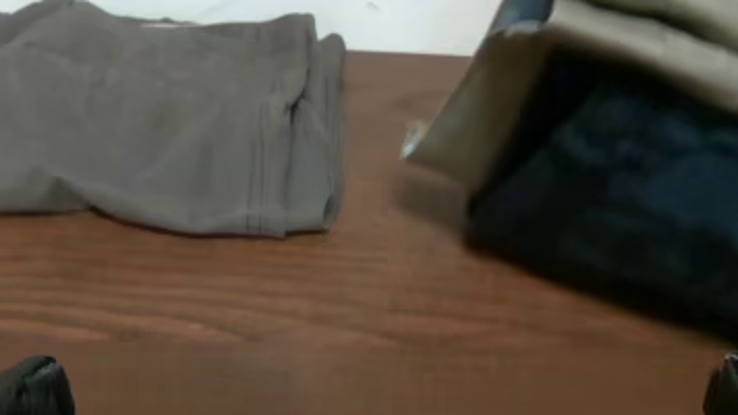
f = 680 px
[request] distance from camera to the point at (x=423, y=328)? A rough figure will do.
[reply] About 13 inches.
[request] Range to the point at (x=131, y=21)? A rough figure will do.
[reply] I'd estimate 22 inches.
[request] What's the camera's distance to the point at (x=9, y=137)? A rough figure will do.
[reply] Around 15 inches.
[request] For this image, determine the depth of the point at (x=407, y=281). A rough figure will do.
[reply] 14 inches from the camera.
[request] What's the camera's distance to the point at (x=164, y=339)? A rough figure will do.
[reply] It's 13 inches away.
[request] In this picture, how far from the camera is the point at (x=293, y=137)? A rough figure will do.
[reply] 17 inches or so.
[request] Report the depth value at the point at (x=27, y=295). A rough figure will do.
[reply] That's 13 inches.
